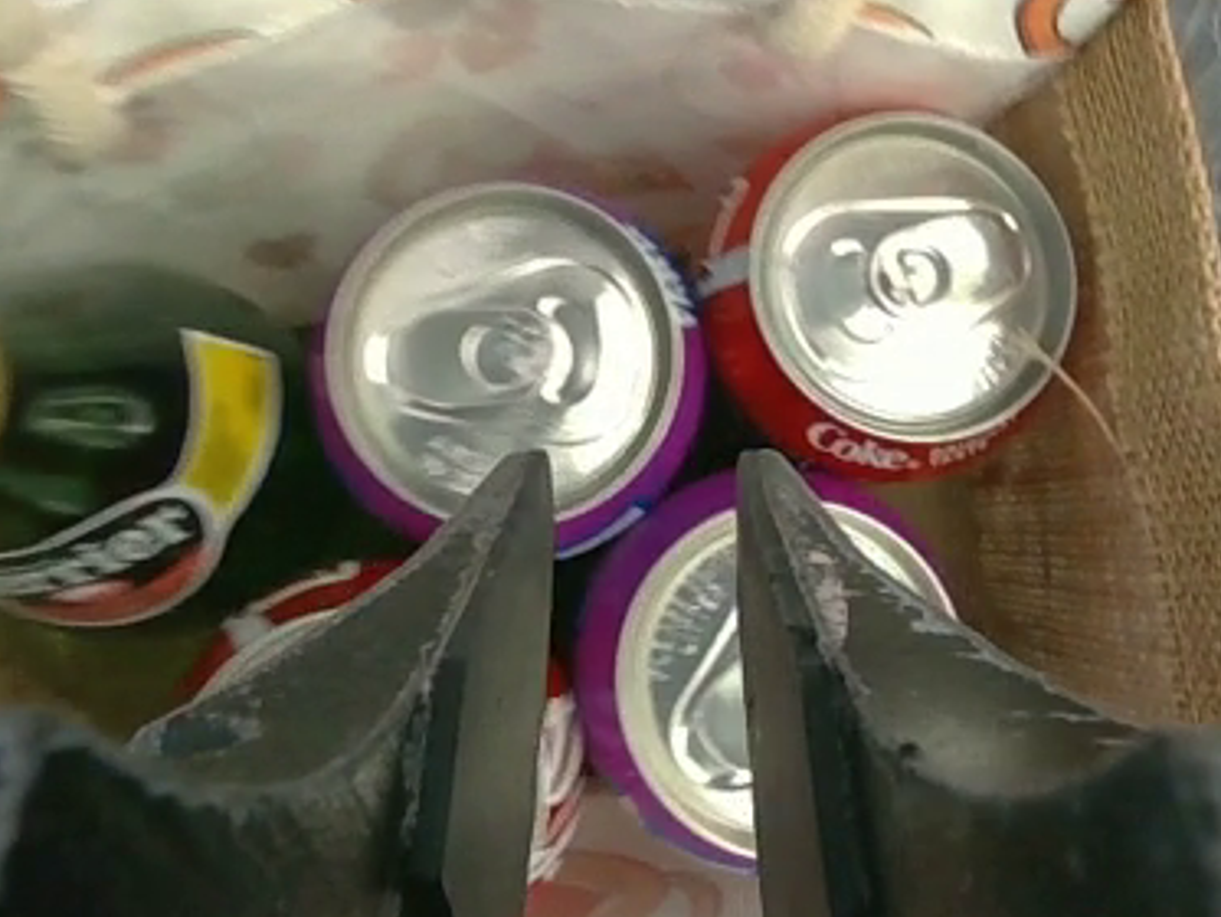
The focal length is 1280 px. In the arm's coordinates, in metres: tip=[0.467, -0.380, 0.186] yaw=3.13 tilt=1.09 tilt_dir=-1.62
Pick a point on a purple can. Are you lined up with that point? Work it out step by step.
Purple can: pixel (656, 650)
Where the gripper would land if lowered straight down: (619, 494)
Offset right in the picture ≈ 0.005 m
Offset up in the picture ≈ -0.023 m
Picture right, in the arm's axes = (cos(yaw), sin(yaw)) = (cos(3.13), sin(3.13)) = (-1.000, 0.012)
Picture up, in the arm's axes = (-sin(yaw), cos(yaw)) = (-0.012, -1.000)
Move = offset right × picture right + offset up × picture up = 0.005 × (-1.000, 0.012) + (-0.023) × (-0.012, -1.000) = (-0.005, 0.023) m
Goal = tip + move = (0.467, -0.380) + (-0.005, 0.023) = (0.462, -0.357) m
Distance to move = √((-0.005)² + 0.023²) = 0.024 m
Lined up (within 0.02 m)? 0.024 ≥ 0.02, so no
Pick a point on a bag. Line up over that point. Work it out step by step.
Bag: pixel (315, 50)
Where the gripper would land if lowered straight down: (619, 494)
Offset right in the picture ≈ -0.049 m
Offset up in the picture ≈ 0.071 m
Picture right, in the arm's axes = (cos(yaw), sin(yaw)) = (cos(3.13), sin(3.13)) = (-1.000, 0.012)
Picture up, in the arm's axes = (-sin(yaw), cos(yaw)) = (-0.012, -1.000)
Move = offset right × picture right + offset up × picture up = -0.049 × (-1.000, 0.012) + 0.071 × (-0.012, -1.000) = (0.048, -0.072) m
Goal = tip + move = (0.467, -0.380) + (0.048, -0.072) = (0.515, -0.452) m
Distance to move = √(0.048² + (-0.072)²) = 0.087 m
Already lined up (within 0.02 m)? 0.087 ≥ 0.02, so no
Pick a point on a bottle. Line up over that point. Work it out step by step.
Bottle: pixel (90, 443)
Where the gripper would land if lowered straight down: (619, 494)
Offset right in the picture ≈ -0.071 m
Offset up in the picture ≈ 0.005 m
Picture right, in the arm's axes = (cos(yaw), sin(yaw)) = (cos(3.13), sin(3.13)) = (-1.000, 0.012)
Picture up, in the arm's axes = (-sin(yaw), cos(yaw)) = (-0.012, -1.000)
Move = offset right × picture right + offset up × picture up = -0.071 × (-1.000, 0.012) + 0.005 × (-0.012, -1.000) = (0.071, -0.006) m
Goal = tip + move = (0.467, -0.380) + (0.071, -0.006) = (0.538, -0.386) m
Distance to move = √(0.071² + (-0.006)²) = 0.071 m
Already lined up (within 0.02 m)? 0.071 ≥ 0.02, so no
